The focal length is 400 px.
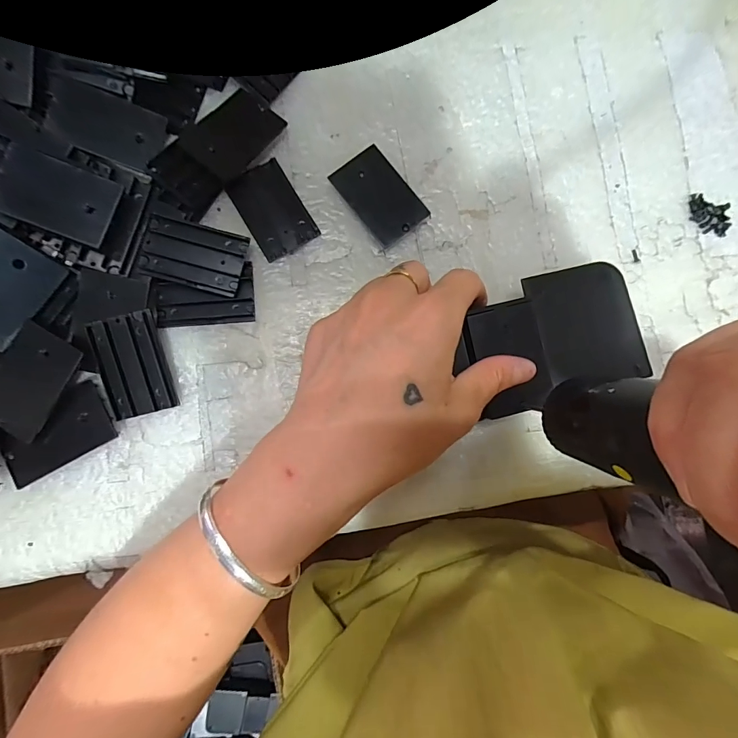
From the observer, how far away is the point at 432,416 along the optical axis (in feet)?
0.52

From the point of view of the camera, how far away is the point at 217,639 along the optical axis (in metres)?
0.16

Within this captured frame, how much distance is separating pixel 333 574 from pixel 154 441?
0.622ft

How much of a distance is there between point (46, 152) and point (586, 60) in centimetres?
32.8

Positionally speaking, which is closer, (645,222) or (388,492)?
(388,492)

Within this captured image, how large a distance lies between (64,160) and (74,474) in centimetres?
16.6

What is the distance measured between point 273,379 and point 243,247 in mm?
77

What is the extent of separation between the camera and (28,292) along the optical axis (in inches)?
8.17

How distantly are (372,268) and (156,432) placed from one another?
0.511ft

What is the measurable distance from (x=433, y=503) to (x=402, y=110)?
0.796 feet

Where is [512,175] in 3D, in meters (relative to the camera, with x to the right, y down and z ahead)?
(0.091, -0.123, 0.254)

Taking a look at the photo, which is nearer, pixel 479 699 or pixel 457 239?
pixel 479 699

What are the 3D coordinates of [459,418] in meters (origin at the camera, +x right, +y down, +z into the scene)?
(0.038, 0.021, 0.170)

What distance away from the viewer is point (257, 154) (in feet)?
0.79

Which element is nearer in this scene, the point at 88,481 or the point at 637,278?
the point at 88,481

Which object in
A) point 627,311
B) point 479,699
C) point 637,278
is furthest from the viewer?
point 637,278

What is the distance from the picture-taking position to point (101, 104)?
22.4 centimetres

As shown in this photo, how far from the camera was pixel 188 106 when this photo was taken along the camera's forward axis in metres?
0.24

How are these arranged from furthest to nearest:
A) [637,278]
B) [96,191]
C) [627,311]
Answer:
[637,278] > [627,311] > [96,191]

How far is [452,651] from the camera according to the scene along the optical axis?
179 millimetres

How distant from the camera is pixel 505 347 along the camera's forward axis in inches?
8.38

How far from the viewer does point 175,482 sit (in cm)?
22.3

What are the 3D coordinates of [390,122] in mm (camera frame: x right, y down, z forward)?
(13, -154, 252)
